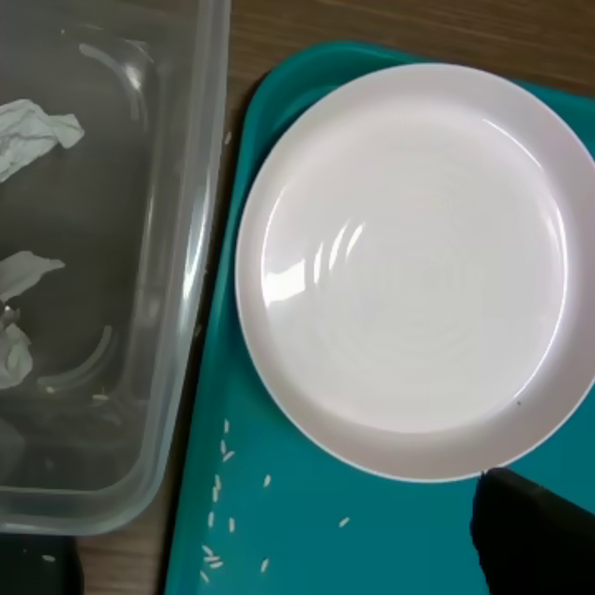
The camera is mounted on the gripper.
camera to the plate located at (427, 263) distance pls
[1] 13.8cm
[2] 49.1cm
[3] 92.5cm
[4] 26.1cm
4

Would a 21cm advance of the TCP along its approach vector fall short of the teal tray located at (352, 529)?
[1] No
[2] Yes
1

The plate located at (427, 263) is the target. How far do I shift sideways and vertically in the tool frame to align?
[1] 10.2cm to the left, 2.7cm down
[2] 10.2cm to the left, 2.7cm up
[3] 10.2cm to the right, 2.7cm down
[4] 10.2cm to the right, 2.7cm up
3

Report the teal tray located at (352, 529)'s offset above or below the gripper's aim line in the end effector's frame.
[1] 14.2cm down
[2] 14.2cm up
1

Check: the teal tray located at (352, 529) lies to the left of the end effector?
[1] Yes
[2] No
2

